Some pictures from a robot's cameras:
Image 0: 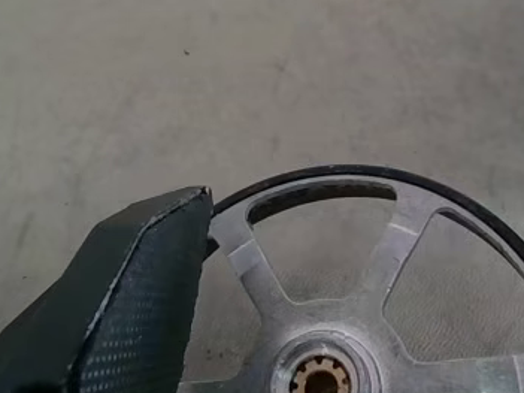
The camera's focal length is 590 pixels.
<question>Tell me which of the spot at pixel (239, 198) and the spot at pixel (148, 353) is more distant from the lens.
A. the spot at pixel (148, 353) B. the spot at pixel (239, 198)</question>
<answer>B</answer>
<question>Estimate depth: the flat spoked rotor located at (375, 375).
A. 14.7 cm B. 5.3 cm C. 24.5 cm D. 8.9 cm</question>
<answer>D</answer>
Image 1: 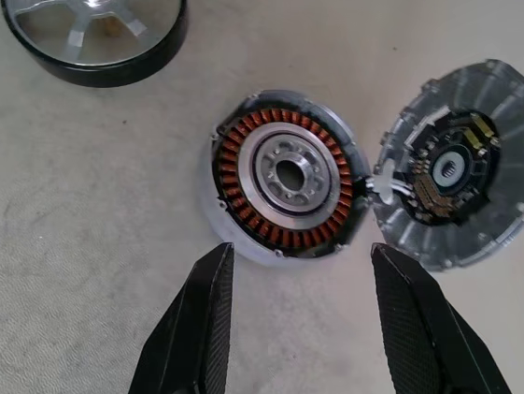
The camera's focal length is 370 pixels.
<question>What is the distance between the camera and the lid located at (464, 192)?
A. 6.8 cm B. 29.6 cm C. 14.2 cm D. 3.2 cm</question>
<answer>C</answer>
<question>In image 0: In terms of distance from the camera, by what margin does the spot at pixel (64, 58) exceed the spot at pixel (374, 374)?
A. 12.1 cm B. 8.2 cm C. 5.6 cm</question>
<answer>B</answer>
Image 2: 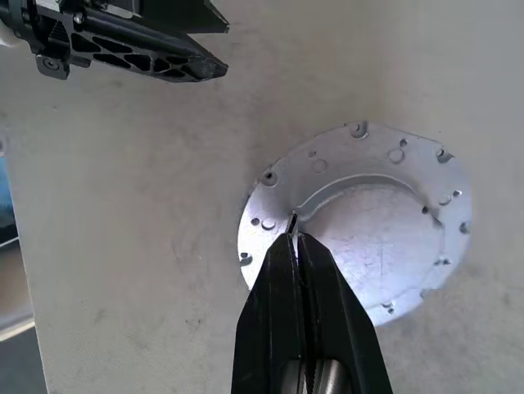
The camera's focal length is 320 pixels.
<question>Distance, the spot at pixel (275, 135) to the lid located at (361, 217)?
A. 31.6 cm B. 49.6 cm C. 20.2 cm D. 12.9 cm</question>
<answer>D</answer>
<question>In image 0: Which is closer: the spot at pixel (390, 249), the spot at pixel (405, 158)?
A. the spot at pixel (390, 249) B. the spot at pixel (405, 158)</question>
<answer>A</answer>
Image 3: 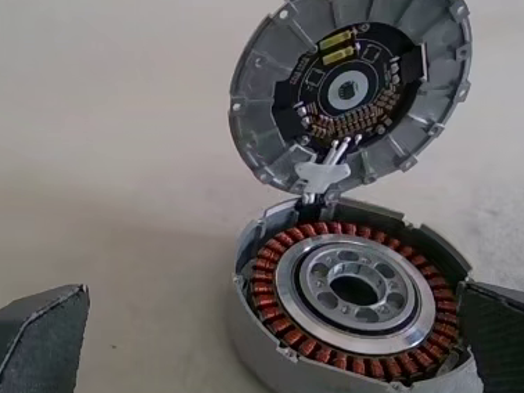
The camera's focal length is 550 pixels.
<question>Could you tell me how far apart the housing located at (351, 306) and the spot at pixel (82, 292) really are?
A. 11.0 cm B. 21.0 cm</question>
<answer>A</answer>
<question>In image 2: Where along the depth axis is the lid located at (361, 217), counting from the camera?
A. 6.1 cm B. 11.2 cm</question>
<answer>B</answer>
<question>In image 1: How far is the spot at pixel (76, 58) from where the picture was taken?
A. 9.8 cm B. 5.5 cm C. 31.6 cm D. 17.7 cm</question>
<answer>D</answer>
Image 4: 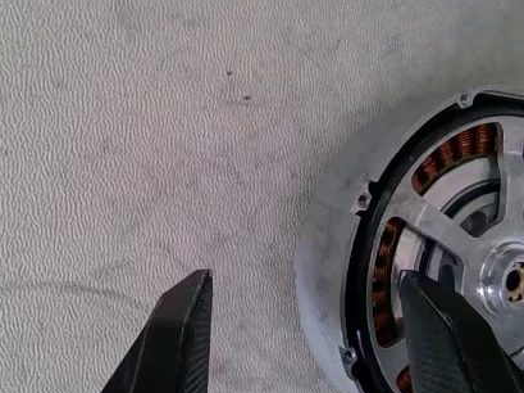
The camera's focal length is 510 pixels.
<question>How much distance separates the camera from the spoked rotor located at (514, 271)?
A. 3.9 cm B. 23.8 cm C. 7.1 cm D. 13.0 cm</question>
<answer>D</answer>
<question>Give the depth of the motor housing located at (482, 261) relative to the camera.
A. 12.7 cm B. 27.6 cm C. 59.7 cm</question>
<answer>A</answer>
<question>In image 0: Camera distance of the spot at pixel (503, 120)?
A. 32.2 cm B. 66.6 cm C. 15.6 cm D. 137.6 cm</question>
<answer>C</answer>
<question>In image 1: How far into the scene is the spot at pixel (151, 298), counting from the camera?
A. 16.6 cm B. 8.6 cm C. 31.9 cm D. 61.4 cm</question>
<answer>A</answer>
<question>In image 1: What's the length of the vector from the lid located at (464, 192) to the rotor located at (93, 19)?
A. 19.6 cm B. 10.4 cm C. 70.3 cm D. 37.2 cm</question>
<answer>A</answer>
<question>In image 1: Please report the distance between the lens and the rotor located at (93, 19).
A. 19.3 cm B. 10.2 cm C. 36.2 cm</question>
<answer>A</answer>
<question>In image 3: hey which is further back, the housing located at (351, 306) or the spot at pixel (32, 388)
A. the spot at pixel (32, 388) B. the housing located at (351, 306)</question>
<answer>B</answer>
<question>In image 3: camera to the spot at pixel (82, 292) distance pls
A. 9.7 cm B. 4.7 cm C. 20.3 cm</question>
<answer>A</answer>
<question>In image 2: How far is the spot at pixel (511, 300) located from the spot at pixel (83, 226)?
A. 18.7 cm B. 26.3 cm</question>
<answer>B</answer>
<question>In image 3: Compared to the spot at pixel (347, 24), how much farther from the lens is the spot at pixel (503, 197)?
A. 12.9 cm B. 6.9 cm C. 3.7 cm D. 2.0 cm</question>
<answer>A</answer>
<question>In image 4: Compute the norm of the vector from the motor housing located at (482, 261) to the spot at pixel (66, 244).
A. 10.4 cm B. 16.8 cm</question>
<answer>A</answer>
